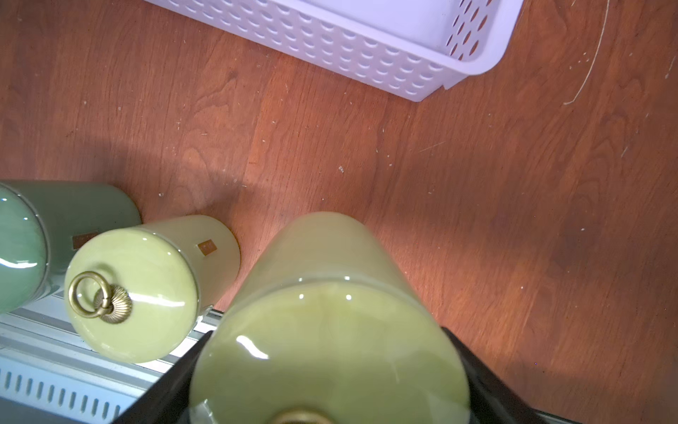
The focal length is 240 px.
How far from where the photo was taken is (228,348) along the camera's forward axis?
6.5 centimetres

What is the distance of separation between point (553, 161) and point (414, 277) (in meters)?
0.165

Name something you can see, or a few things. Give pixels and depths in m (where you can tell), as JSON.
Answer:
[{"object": "tea canister", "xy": [329, 330]}, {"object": "loose yellow-green canister", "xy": [136, 293], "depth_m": 0.135}, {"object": "loose green canister", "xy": [22, 249]}]

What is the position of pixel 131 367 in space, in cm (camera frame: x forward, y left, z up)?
(22.8, 18.9, -14.2)

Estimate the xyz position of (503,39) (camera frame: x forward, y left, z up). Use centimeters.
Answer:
(13.6, -10.0, 9.0)

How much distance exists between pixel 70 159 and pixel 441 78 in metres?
0.321

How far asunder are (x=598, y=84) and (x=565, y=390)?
0.277 metres

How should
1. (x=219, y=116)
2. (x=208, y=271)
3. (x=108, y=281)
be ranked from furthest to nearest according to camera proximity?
(x=219, y=116), (x=208, y=271), (x=108, y=281)

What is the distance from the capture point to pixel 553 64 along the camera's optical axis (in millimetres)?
216

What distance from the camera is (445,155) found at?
8.73 inches

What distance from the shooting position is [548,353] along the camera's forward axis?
236 millimetres

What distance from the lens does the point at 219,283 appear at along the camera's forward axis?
0.184 m

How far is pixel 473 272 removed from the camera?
0.230 meters

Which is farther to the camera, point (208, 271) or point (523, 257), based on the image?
point (523, 257)

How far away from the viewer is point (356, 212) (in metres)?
0.225

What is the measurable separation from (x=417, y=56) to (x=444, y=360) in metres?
0.143

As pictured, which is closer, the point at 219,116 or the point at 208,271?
the point at 208,271

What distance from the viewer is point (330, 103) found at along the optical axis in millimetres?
218
